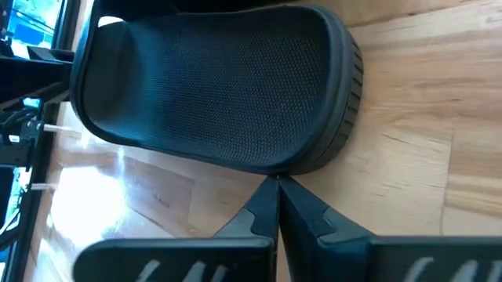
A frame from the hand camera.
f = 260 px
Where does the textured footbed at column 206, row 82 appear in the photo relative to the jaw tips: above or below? above
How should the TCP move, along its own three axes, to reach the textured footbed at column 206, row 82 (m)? left: 0.038m, up: 0.037m, forward: 0.049m
